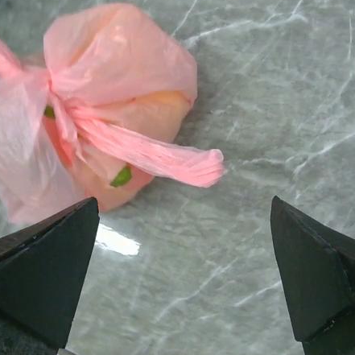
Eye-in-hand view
Is the bag near (103, 64) still farther away than 30 centimetres along the line the tool tip is pointing? Return JSON.

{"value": false}

Is the target, the bag near (103, 64), left or right of where the fingers are? Return JSON.

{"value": "left"}

